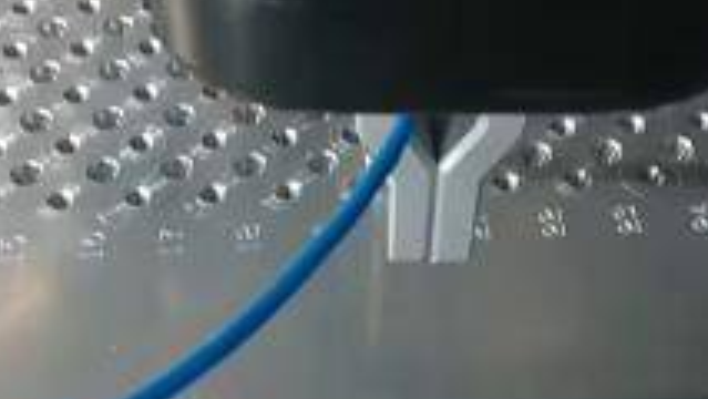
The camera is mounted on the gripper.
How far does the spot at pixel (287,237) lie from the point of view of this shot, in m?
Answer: Close to 0.261 metres.
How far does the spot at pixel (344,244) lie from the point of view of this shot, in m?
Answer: Close to 0.261 metres.
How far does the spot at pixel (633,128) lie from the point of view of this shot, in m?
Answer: Close to 0.291 metres.
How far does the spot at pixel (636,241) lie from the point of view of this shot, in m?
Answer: Close to 0.263 metres.
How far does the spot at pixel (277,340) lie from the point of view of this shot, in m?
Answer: Close to 0.241 metres.
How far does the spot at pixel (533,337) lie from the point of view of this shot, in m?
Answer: Close to 0.243 metres.
